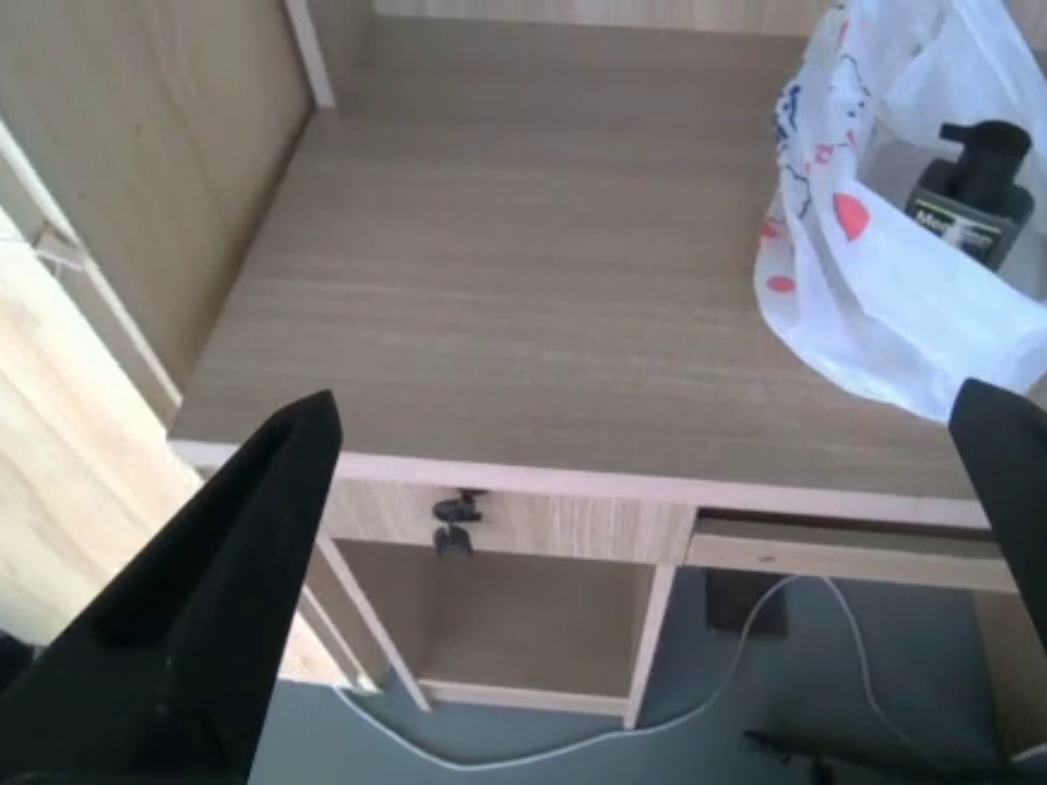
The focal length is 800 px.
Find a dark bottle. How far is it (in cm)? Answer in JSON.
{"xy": [966, 205], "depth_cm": 42.2}
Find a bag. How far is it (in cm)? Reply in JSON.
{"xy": [887, 308], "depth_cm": 43.1}
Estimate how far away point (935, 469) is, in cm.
44.0
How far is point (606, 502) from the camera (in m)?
0.49
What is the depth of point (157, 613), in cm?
8.7
